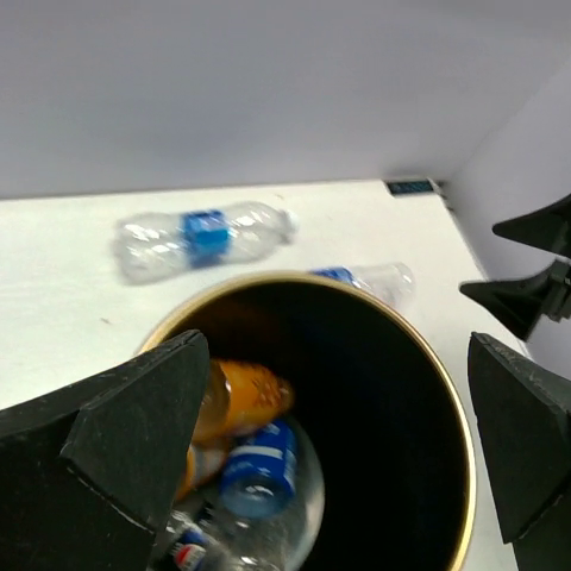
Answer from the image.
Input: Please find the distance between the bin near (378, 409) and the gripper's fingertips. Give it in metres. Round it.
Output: Distance from the fingertips to the bin: 0.25 m.
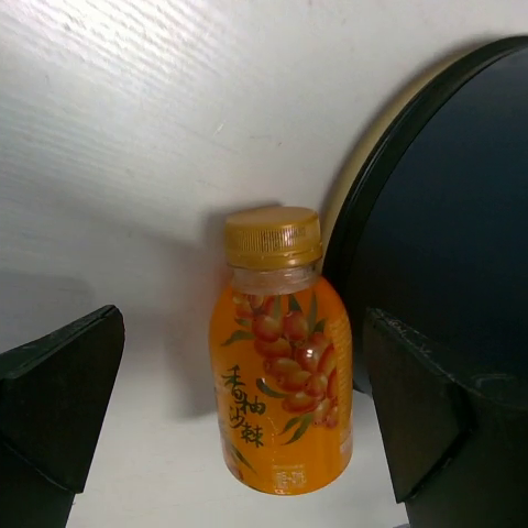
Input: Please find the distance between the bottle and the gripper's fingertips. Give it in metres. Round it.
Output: Distance from the fingertips to the bottle: 0.02 m.
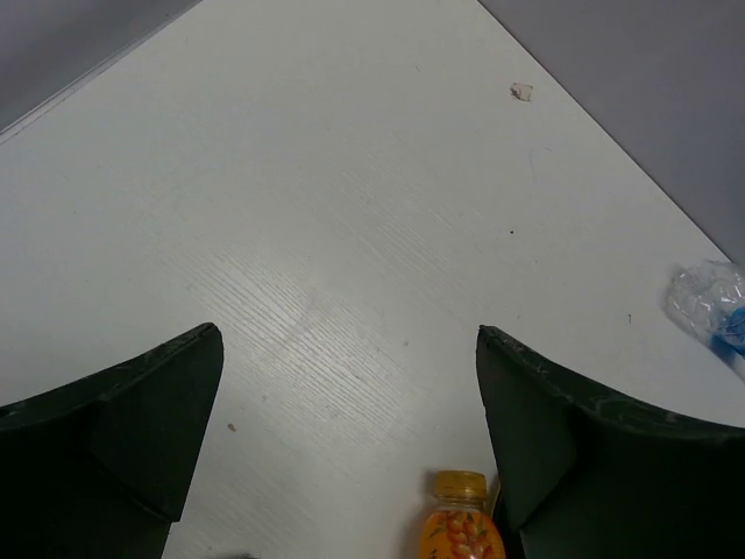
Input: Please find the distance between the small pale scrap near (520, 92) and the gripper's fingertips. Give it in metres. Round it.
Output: Distance from the fingertips to the small pale scrap near (520, 92): 0.44 m.
